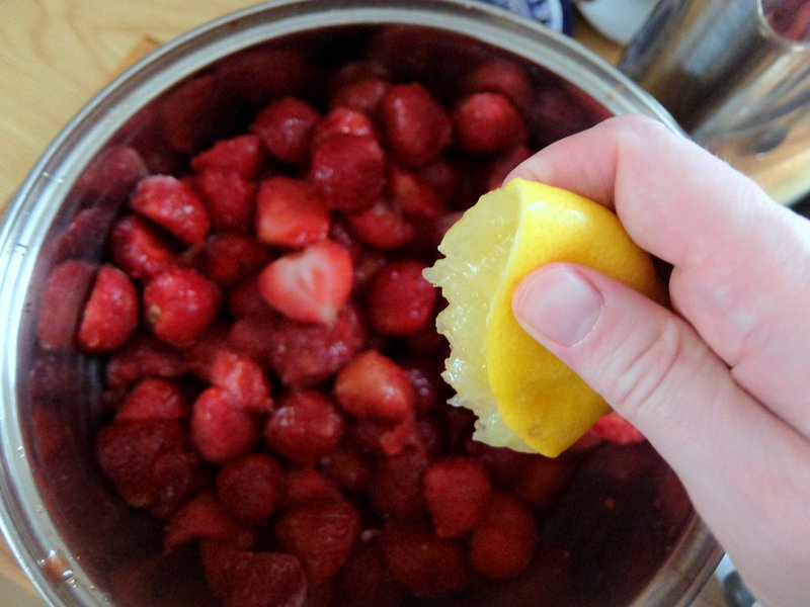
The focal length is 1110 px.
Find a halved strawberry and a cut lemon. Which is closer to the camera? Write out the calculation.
Halved strawberry: at (309, 282), depth: about 35.5 cm
Cut lemon: at (491, 327), depth: about 24.4 cm
Comparison: 24.4 < 35.5
Closer to the camera: cut lemon
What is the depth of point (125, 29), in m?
0.388
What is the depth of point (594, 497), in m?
0.349
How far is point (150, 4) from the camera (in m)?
0.392
